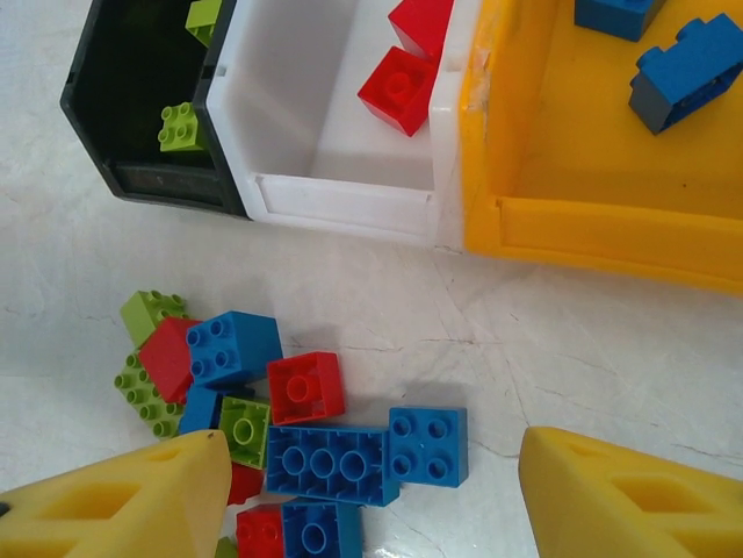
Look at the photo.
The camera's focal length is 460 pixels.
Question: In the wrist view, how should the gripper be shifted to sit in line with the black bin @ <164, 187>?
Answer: 5.0 inches left and 0.0 inches up to line up with the black bin @ <164, 187>.

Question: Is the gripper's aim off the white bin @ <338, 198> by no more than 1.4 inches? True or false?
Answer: true

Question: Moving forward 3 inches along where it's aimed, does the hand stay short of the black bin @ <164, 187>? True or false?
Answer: true

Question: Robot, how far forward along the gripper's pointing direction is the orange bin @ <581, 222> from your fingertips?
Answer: 3.7 inches in the pointing direction.

